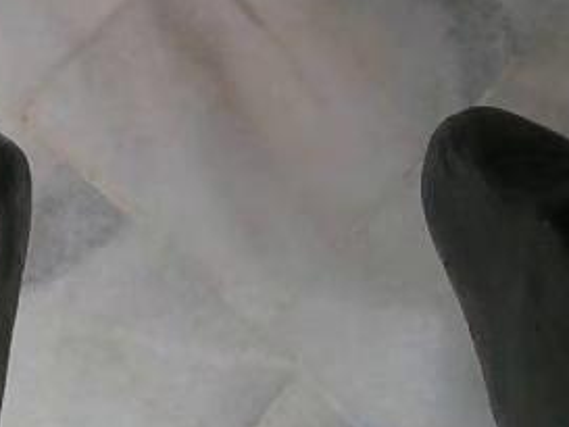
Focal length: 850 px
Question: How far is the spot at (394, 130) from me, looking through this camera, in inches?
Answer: roughly 28.2 inches

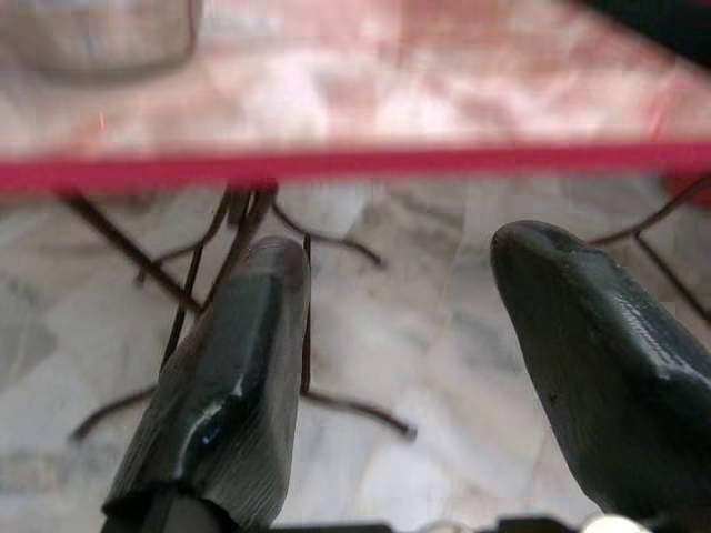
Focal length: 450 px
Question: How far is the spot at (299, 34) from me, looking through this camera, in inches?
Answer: roughly 10.7 inches

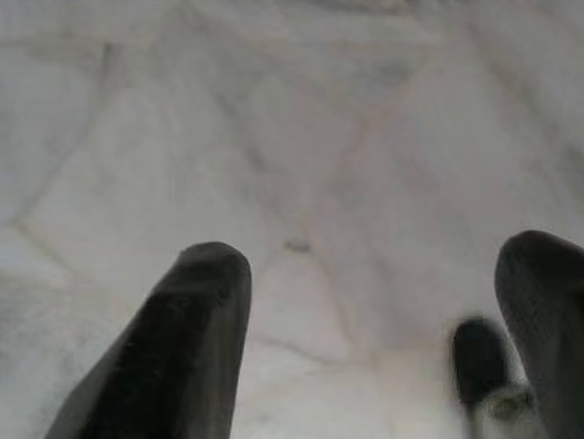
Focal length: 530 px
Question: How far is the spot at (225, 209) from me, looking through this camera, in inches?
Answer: roughly 27.4 inches

